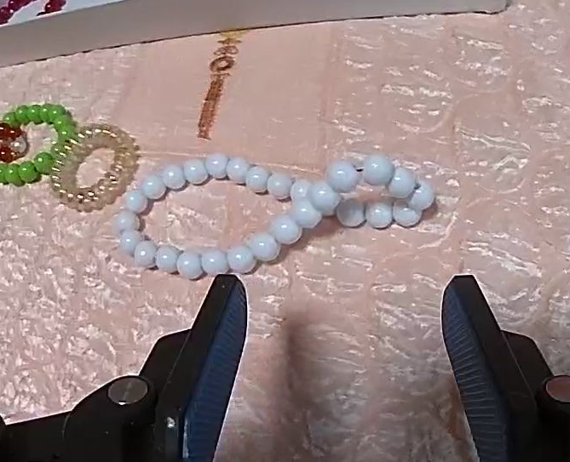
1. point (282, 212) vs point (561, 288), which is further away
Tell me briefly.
Comparing how far point (282, 212) and point (561, 288) are from the camera, the farther is point (282, 212).
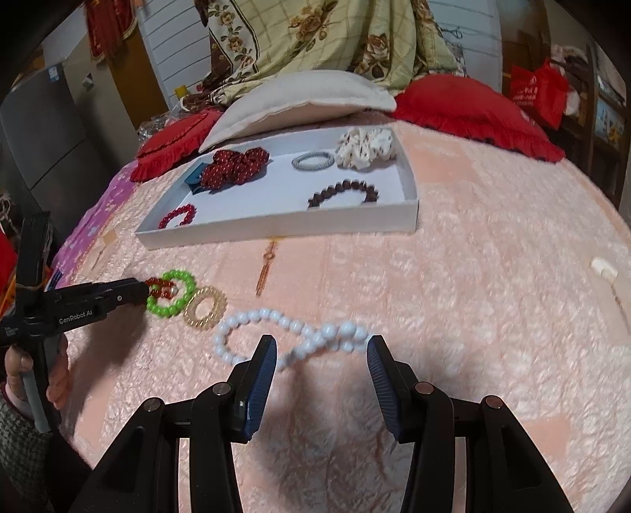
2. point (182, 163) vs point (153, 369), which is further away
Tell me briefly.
Comparing how far point (182, 163) and point (153, 369) are from the camera, the farther is point (182, 163).
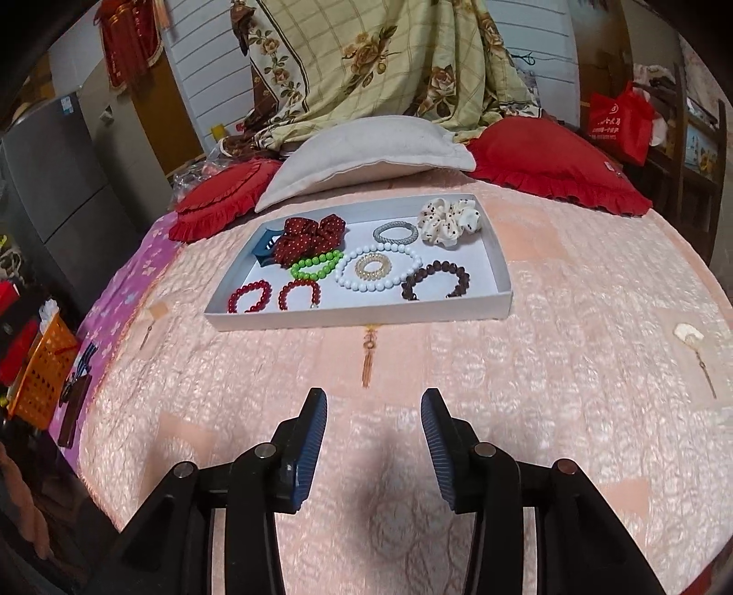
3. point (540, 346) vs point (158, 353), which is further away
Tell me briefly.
Comparing how far point (540, 346) and point (158, 353) are from the camera, the farther is point (158, 353).
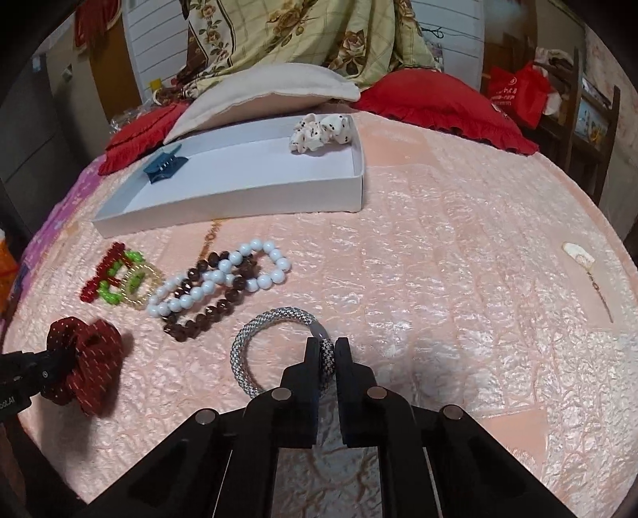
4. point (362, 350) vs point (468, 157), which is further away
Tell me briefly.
Comparing how far point (362, 350) and point (468, 157) are from the camera, the farther is point (468, 157).
